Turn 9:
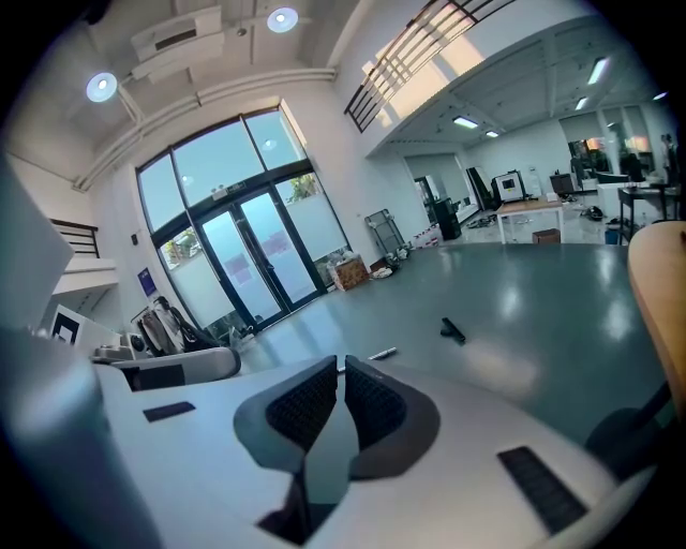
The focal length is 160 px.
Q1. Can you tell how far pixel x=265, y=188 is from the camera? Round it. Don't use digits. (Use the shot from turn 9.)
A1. Two hundred sixty-three centimetres

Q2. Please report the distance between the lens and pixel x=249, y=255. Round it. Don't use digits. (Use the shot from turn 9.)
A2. Two hundred sixty-five centimetres

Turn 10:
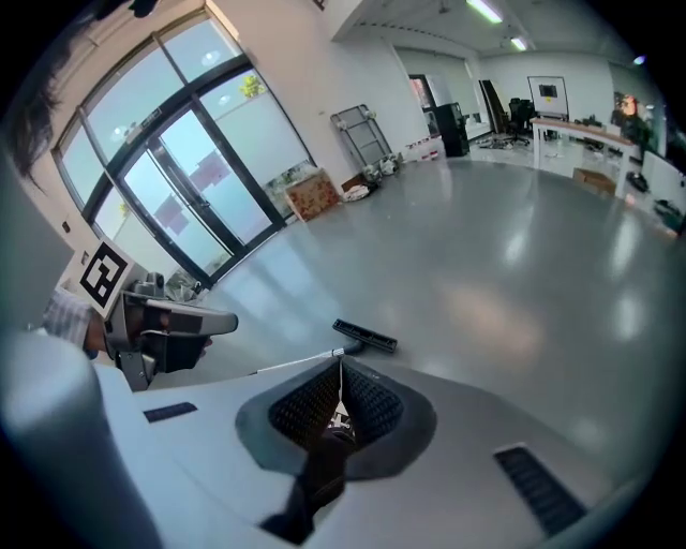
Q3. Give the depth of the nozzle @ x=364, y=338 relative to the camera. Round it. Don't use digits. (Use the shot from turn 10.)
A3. Fifty-four centimetres

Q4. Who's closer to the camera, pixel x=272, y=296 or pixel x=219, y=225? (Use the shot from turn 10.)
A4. Pixel x=272, y=296

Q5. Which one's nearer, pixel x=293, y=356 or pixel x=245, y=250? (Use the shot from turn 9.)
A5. Pixel x=293, y=356

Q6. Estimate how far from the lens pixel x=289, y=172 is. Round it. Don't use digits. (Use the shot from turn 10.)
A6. Two hundred four centimetres

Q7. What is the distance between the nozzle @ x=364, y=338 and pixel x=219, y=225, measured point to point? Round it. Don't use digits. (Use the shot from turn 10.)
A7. Two hundred forty-seven centimetres

